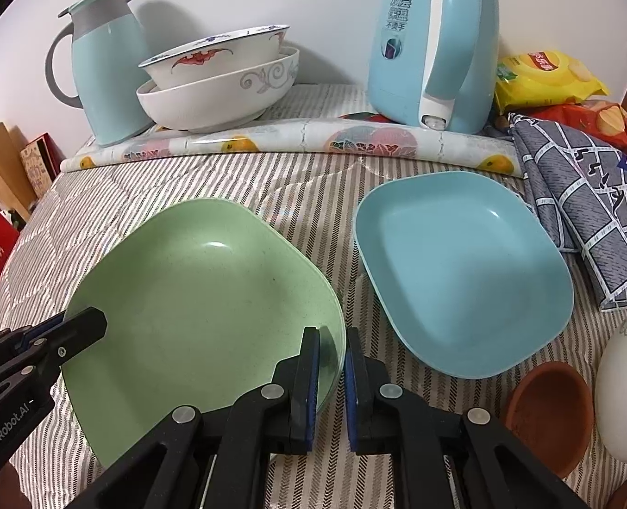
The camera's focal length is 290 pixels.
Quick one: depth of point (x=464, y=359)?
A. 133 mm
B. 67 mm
A
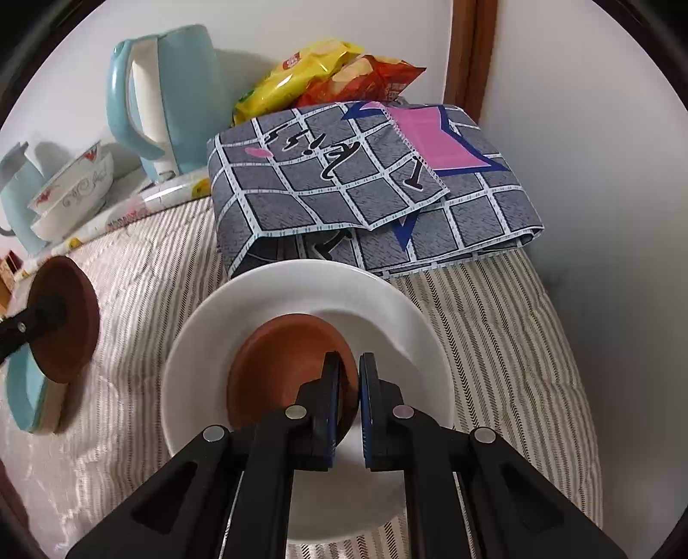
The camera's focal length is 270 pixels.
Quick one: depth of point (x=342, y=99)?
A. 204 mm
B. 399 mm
A
